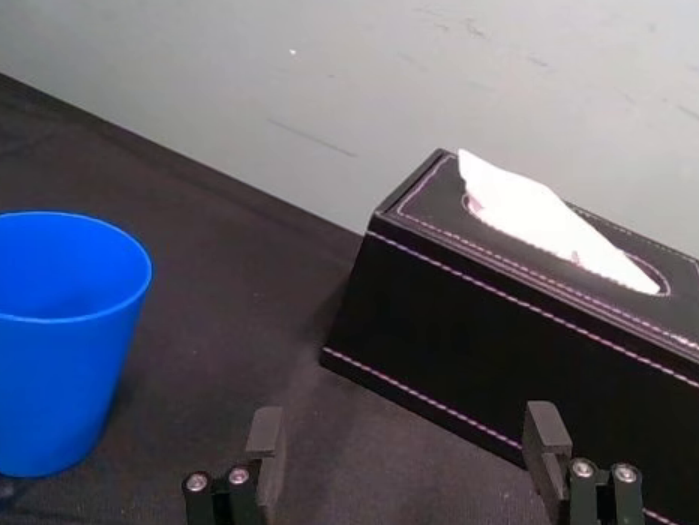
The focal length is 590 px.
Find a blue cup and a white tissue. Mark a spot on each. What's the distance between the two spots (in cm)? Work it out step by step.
Blue cup: pixel (42, 290), depth ~ 22.9 cm
White tissue: pixel (519, 207), depth ~ 30.3 cm
Gap in the image plane ~ 20.8 cm
Depth gap = 30.3 - 22.9 = 7.4 cm
Distance = sqrt(gap in the image plane**2 + depth gap**2) = sqrt(20.8**2 + 7.4**2) = 22.1 cm
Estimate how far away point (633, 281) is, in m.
0.29
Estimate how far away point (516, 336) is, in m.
0.27
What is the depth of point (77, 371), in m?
0.19
